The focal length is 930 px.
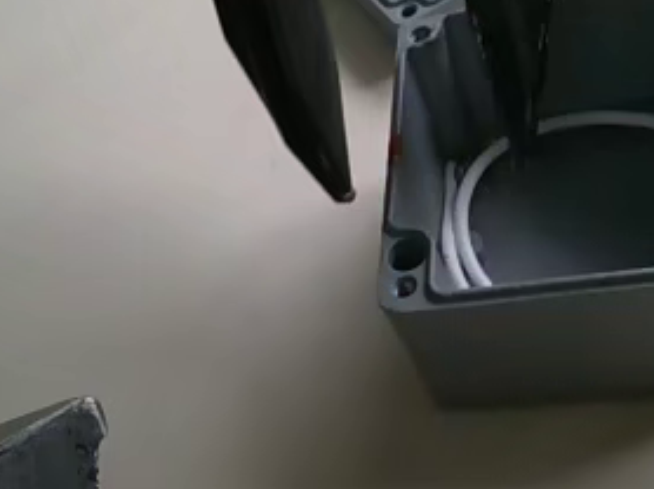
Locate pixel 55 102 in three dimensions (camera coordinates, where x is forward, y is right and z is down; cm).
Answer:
(31.0, -9.0, -4.7)

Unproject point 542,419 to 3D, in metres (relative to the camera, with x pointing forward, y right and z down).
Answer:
(0.189, 0.045, 0.037)

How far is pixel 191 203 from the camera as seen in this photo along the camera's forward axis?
0.849 feet

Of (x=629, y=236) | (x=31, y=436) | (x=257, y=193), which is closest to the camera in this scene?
(x=31, y=436)

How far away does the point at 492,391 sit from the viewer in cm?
18.9

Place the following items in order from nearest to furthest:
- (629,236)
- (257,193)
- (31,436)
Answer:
(31,436), (629,236), (257,193)

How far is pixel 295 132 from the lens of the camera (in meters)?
0.195

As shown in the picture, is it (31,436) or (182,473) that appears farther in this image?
(182,473)

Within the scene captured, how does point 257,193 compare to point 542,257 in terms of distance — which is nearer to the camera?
point 542,257

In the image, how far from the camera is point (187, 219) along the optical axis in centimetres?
25.5

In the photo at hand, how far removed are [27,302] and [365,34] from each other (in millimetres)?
127

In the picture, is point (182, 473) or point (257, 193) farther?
point (257, 193)

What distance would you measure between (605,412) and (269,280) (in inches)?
3.51

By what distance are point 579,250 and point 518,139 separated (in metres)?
0.033

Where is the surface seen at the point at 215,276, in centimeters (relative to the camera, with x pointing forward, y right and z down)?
(23.8, -2.9, 0.9)

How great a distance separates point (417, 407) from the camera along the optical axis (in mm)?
198

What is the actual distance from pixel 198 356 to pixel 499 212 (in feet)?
0.263

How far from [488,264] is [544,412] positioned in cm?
3.7

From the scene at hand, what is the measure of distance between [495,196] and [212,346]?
0.253ft

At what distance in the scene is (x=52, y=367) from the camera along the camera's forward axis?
0.237 meters

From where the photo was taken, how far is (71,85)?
1.024ft

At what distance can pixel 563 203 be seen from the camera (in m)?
0.212

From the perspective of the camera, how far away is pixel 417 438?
193 mm
